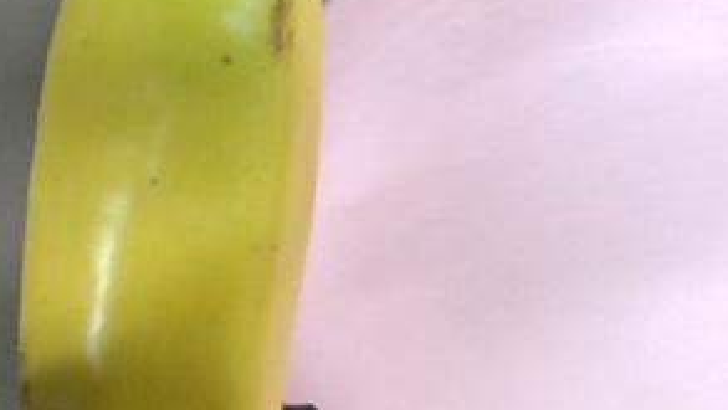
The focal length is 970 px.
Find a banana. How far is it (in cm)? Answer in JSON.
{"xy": [180, 108], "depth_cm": 11.0}
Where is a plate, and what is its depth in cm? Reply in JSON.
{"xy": [664, 277], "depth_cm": 20.6}
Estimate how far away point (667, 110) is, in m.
0.198
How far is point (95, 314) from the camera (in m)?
0.113
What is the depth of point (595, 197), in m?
0.203
